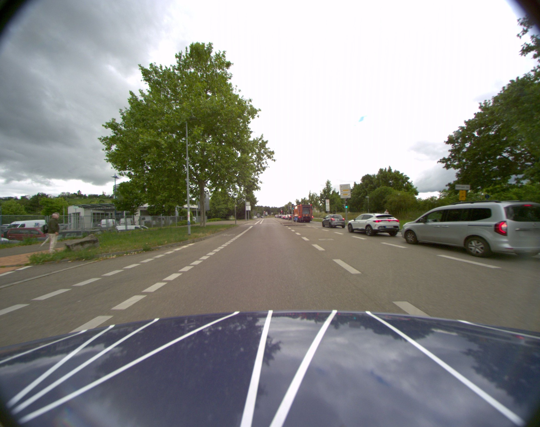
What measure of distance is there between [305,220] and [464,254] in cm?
2835

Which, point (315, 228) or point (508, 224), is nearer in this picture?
point (508, 224)

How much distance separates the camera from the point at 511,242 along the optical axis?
17.9ft

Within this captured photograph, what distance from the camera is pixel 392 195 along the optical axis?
2853cm

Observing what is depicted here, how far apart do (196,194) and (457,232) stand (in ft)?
75.4

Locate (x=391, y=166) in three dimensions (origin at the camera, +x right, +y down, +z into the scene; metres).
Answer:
(22.51, -9.23, 35.42)

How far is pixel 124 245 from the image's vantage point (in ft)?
29.6

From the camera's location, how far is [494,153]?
50.2 ft

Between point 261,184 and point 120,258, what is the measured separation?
14998 millimetres

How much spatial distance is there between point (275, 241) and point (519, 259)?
963cm

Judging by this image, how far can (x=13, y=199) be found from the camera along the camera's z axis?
6265cm

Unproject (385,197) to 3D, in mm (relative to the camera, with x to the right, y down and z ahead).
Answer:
(18019, -2857, 29762)

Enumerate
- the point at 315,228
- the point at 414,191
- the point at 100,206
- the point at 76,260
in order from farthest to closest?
the point at 100,206, the point at 414,191, the point at 315,228, the point at 76,260

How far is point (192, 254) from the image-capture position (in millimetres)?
8278

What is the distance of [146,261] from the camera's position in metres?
7.23

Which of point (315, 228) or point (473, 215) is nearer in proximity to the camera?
point (473, 215)

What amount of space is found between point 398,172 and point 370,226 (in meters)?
29.5

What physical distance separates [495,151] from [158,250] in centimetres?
2520

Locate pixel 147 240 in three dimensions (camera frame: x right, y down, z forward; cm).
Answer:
(-716, 143, 1098)

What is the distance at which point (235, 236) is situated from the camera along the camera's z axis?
1421 cm

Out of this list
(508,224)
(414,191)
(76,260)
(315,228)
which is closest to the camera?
(508,224)

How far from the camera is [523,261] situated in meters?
6.19

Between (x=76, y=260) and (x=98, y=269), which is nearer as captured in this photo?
(x=98, y=269)
